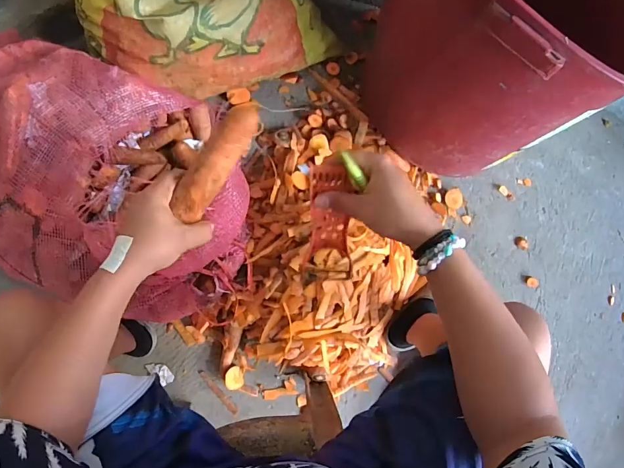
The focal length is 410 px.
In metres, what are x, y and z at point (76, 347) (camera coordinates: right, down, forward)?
(-0.192, 0.093, 0.285)

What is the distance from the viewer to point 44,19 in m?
0.827

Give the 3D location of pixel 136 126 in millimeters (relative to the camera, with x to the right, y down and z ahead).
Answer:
(-305, -200, 663)

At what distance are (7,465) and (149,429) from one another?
0.625 ft

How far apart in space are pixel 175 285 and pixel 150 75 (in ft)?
1.298

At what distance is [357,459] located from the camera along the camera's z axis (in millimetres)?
373

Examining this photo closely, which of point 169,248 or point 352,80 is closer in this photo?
point 169,248

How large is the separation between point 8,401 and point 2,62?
0.626 meters

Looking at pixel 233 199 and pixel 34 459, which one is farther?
pixel 233 199

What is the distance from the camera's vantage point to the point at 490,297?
0.317 metres

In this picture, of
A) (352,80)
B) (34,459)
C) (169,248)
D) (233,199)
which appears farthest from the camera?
(352,80)

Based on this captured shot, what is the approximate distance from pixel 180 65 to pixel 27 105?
28.1 centimetres

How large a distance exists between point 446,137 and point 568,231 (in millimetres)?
496

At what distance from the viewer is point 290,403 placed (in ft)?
2.497

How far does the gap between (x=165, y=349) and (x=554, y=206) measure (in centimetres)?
98.3

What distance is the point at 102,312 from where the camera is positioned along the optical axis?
30.3cm

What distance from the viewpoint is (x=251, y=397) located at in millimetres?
755

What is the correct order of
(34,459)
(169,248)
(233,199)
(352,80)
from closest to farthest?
(34,459) < (169,248) < (233,199) < (352,80)

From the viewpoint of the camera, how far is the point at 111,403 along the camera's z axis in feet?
1.108

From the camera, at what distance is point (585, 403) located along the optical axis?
0.841 m

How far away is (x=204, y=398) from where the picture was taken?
750 mm

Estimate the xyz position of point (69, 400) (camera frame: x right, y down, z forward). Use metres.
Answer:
(-0.197, 0.139, 0.272)
